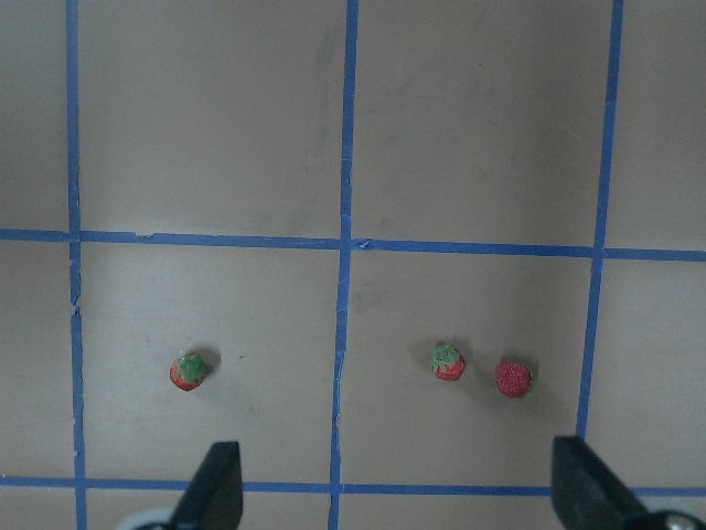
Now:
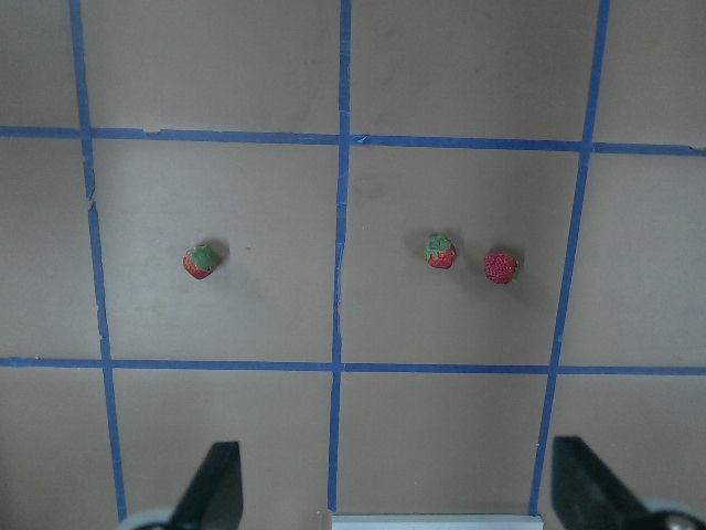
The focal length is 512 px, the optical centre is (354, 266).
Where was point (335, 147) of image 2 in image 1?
[336, 252]
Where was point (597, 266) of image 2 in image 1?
[617, 378]
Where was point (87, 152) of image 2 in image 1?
[75, 256]
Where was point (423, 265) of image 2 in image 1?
[429, 377]
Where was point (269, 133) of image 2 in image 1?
[267, 237]
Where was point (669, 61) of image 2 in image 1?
[679, 167]
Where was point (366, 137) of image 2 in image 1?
[368, 242]
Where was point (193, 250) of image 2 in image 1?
[181, 359]
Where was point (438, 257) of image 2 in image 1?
[446, 370]
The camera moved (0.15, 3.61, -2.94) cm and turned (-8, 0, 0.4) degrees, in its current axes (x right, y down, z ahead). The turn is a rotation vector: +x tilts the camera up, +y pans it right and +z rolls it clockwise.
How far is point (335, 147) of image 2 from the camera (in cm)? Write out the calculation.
In image 1: (336, 252)
Lens distortion: small
Without the rotation = (336, 252) rotated by (8, 0, -0.4) degrees = (335, 180)
Disparity in y = 180 − 147 = 33 px
Pixels from centre = 180 − 266 = -86 px
Depth = (focal length × move down − pixels from centre × move ahead) ÷ disparity = (512 × 3.61 − (-86) × (-2.94)) ÷ 33 = (1848.32 − 252.84) ÷ 33 = 1595.48 ÷ 33 = 48.3 cm
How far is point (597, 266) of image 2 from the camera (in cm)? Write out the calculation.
In image 1: (617, 378)
Lens distortion: small
Without the rotation = (617, 378) rotated by (8, 0, -0.4) degrees = (612, 303)
Disparity in y = 303 − 266 = 37 px
Pixels from centre = 303 − 266 = 37 px
Depth = (focal length × move down − pixels from centre × move ahead) ÷ disparity = (512 × 3.61 − 37 × (-2.94)) ÷ 37 = (1848.32 − (-108.78)) ÷ 37 = 1957.1 ÷ 37 = 52.9 cm
